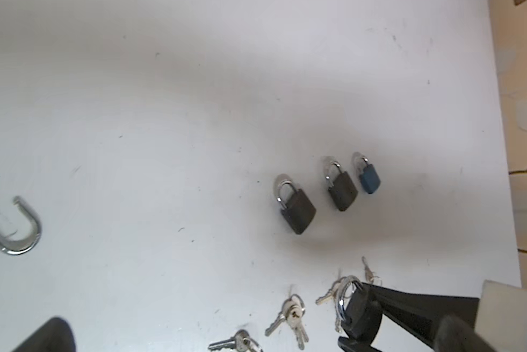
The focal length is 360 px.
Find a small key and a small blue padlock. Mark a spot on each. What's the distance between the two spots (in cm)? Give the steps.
Small key: pixel (242, 341), depth ≈ 31.1 cm
Small blue padlock: pixel (367, 173), depth ≈ 42.6 cm
Offset across the image ≈ 19.0 cm
Depth offset = 42.6 - 31.1 = 11.5 cm
Distance = sqrt(offset across the image^2 + depth offset^2) = sqrt(19.0^2 + 11.5^2) = 22.2 cm
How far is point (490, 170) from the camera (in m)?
0.620
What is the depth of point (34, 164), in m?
0.245
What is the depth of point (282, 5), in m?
0.398
